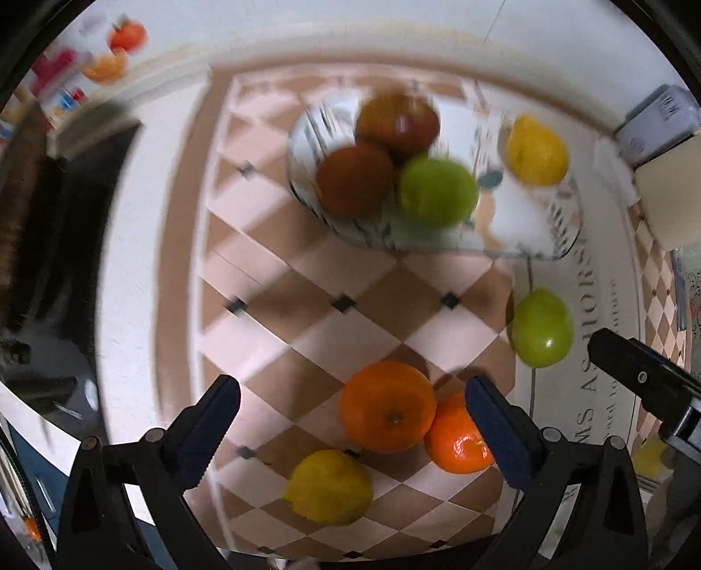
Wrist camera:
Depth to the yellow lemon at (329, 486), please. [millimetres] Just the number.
132
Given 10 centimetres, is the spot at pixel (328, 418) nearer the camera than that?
no
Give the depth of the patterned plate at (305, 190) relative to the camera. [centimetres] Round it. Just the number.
18
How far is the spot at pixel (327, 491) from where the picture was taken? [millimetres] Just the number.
131
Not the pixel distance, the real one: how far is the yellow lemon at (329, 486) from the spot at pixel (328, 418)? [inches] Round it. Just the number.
2
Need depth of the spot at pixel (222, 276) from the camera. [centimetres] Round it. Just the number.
20
